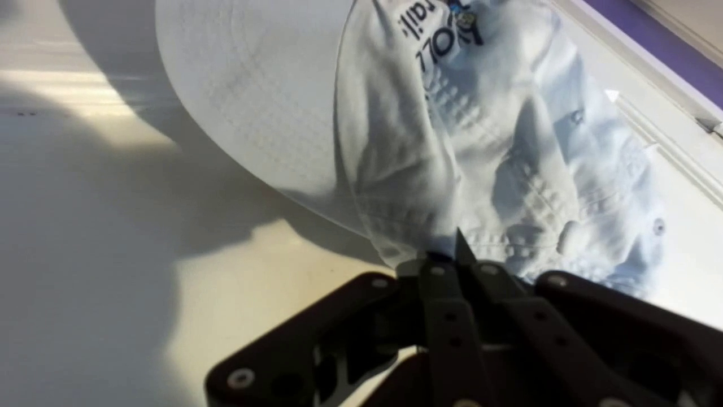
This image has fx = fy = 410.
Question: Quick one: depth of the surface at (194, 227)?
Answer: 18.1 cm

Question: What's the length of the vector from the surface at (144, 169) to the cap near (406, 135)?
Answer: 12.1 cm

Question: Tell me if the surface at (397, 118) is nearer to the camera than 10 cm. Answer yes or no.
Answer: no

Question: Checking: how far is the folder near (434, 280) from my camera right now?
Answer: I'd need a view that shows the folder, and this one doesn't.

